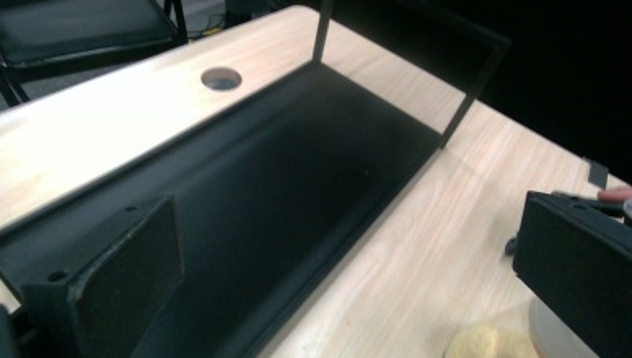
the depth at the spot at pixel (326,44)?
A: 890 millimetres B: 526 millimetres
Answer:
B
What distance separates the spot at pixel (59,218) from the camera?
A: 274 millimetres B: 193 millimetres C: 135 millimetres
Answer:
A
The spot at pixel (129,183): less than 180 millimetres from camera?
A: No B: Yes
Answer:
A
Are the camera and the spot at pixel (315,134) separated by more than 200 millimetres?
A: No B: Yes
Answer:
B
